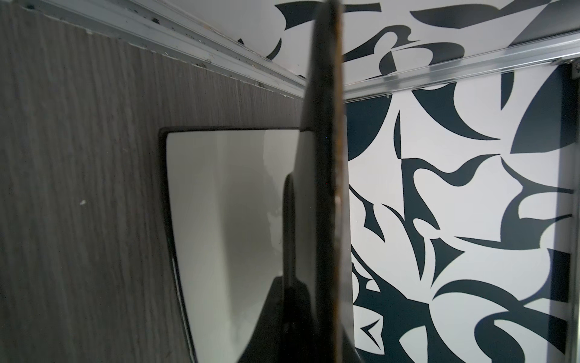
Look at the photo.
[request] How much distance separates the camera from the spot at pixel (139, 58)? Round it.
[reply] Approximately 0.13 m
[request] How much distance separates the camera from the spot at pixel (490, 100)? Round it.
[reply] Approximately 0.39 m
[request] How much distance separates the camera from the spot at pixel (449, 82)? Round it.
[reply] Approximately 0.42 m
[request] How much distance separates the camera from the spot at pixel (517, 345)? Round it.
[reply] Approximately 0.42 m
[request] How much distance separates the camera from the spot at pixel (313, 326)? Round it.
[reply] Approximately 0.06 m
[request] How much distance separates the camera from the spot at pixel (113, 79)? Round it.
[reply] Approximately 0.12 m
